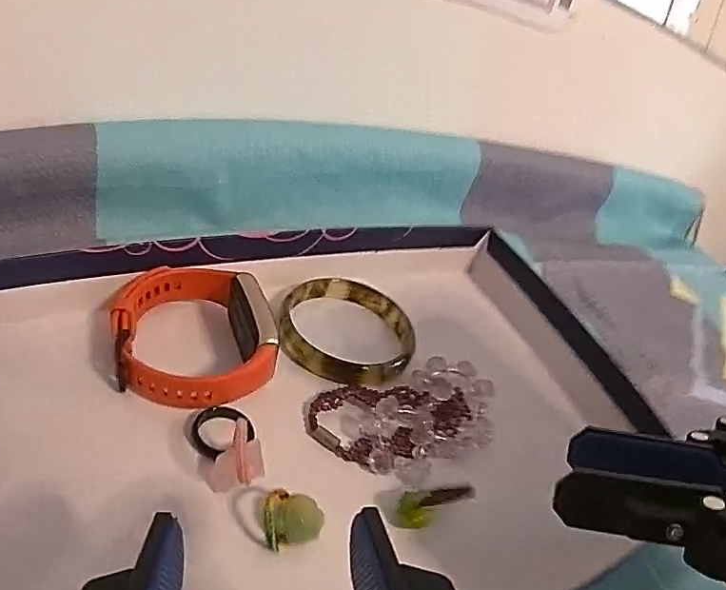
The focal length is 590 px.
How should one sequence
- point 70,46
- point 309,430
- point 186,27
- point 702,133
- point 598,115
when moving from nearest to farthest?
1. point 309,430
2. point 70,46
3. point 186,27
4. point 598,115
5. point 702,133

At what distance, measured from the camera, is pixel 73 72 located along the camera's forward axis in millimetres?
255

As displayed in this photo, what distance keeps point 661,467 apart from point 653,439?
0.038 ft

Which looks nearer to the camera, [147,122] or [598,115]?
[147,122]

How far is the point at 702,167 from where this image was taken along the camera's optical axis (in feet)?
1.941

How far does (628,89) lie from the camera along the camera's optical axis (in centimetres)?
45.6

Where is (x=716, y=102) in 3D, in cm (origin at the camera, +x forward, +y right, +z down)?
(52.8, 38.8, -21.9)

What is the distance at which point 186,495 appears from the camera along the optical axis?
0.175 m

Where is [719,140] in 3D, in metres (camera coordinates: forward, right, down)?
(0.575, 0.420, -0.191)

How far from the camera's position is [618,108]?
1.528ft

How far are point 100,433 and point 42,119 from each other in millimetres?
177

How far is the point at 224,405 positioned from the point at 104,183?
146 mm

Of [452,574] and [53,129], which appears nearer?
[452,574]

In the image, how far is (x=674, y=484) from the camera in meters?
0.144

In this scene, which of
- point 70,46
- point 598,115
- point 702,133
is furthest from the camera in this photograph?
point 702,133

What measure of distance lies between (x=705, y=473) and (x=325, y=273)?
0.188 m

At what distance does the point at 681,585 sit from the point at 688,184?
1.702ft

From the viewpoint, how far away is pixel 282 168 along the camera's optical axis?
1.069ft

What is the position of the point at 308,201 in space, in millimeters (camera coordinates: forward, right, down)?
(346, -31, -56)

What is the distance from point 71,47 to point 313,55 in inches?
5.24

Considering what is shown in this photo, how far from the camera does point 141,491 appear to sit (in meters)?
0.170

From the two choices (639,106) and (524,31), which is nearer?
(524,31)

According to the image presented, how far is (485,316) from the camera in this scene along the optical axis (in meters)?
0.310
